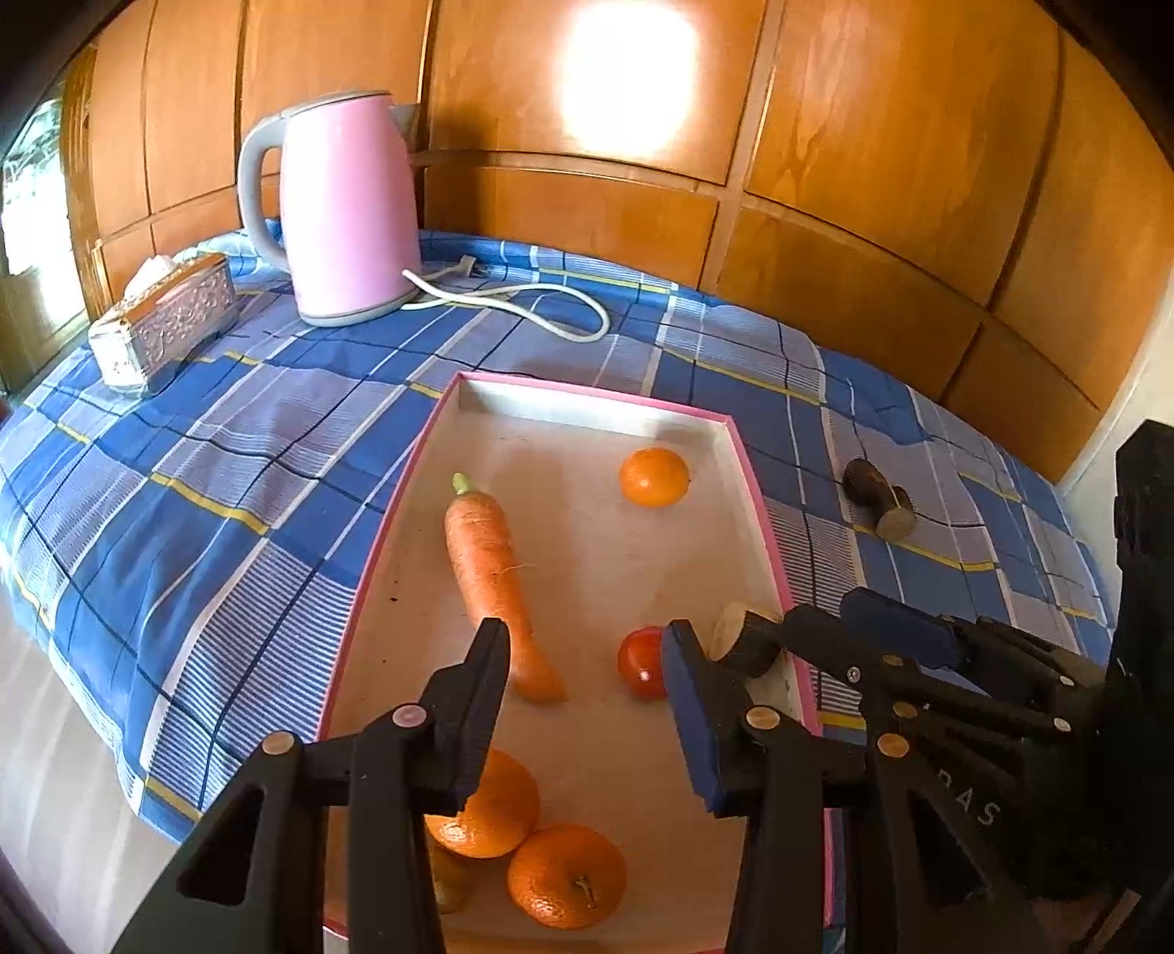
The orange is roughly 0.04 m across.
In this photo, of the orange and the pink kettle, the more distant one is the pink kettle.
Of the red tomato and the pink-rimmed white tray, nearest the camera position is the red tomato.
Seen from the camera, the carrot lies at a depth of 0.18 m.
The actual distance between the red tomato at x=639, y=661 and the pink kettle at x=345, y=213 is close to 0.42 m.
